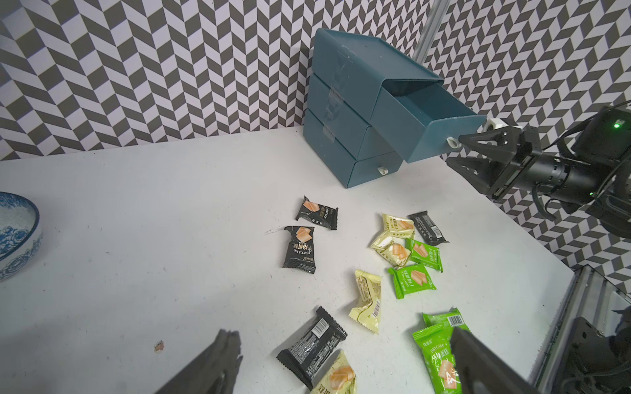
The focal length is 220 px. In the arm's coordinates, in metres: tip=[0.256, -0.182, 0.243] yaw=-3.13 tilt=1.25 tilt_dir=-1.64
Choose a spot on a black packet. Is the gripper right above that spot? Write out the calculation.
Black packet: pixel (303, 359)
Spot straight below the gripper: below the image
Offset right in the image ≈ 0.019 m
Offset up in the image ≈ 0.035 m
Image right, in the arm's axes = (cos(yaw), sin(yaw)) = (cos(-3.13), sin(-3.13)) = (-1.000, -0.012)
Image up, in the arm's axes = (-sin(yaw), cos(yaw)) = (0.012, -1.000)
Move = offset right × image right + offset up × image up = 0.019 × (-1.000, -0.012) + 0.035 × (0.012, -1.000) = (-0.019, -0.035) m
Goal = tip + move = (0.256, -0.182) + (-0.019, -0.035) = (0.237, -0.217) m
Distance to move = √((-0.019)² + (-0.035)²) = 0.040 m
Lined up (within 0.02 m)? 0.040 ≥ 0.02, so no
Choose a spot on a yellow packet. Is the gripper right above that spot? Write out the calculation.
Yellow packet: pixel (399, 226)
Spot straight below the gripper: below the image
Offset right in the image ≈ 0.207 m
Offset up in the image ≈ 0.272 m
Image right, in the arm's axes = (cos(yaw), sin(yaw)) = (cos(-3.13), sin(-3.13)) = (-1.000, -0.012)
Image up, in the arm's axes = (-sin(yaw), cos(yaw)) = (0.012, -1.000)
Move = offset right × image right + offset up × image up = 0.207 × (-1.000, -0.012) + 0.272 × (0.012, -1.000) = (-0.204, -0.274) m
Goal = tip + move = (0.256, -0.182) + (-0.204, -0.274) = (0.052, -0.456) m
Distance to move = √((-0.204)² + (-0.274)²) = 0.342 m
Lined up (within 0.02 m)? 0.342 ≥ 0.02, so no
